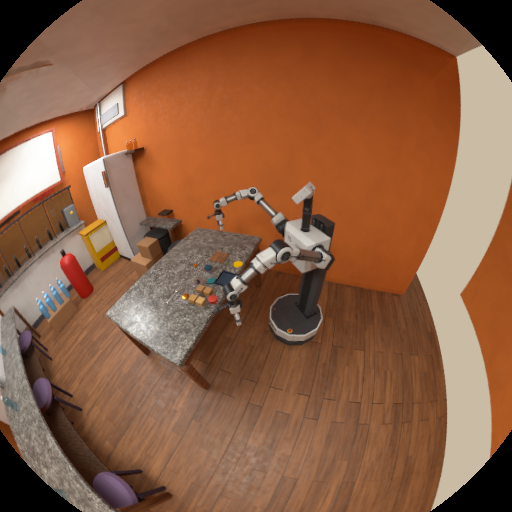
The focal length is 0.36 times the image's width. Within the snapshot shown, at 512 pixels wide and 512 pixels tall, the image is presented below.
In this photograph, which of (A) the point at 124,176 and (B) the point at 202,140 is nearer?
(B) the point at 202,140

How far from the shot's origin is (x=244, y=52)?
1139 mm

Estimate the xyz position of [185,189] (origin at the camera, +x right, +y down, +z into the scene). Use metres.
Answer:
(-1.033, -0.974, 2.482)

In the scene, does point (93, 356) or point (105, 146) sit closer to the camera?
point (93, 356)

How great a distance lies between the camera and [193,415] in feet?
3.85

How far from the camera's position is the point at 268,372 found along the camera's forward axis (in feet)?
5.10

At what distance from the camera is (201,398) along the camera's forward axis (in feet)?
4.34

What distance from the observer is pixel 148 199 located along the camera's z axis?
286.6cm

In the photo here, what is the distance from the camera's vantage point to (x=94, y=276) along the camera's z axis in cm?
269.6

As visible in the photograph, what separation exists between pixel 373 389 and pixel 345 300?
1220 mm

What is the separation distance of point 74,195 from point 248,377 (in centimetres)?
456.8

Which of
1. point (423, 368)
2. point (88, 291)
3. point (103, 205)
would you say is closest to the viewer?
point (423, 368)

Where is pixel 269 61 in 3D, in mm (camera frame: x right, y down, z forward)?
(139, -2002, 1164)

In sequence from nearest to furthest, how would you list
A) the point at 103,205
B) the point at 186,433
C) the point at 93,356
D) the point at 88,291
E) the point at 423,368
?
1. the point at 186,433
2. the point at 423,368
3. the point at 93,356
4. the point at 88,291
5. the point at 103,205

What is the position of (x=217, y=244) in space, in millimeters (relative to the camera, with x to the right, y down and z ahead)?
(-417, -125, 1990)

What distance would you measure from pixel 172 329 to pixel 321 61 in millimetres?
2698

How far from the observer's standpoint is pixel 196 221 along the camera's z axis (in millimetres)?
2764

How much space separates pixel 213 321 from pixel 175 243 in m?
1.56

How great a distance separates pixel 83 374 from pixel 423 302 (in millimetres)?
4793

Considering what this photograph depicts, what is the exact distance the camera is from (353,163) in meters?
1.57

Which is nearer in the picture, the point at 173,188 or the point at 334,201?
the point at 334,201

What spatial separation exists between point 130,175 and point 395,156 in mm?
3728

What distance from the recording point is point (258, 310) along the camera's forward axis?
218.8cm
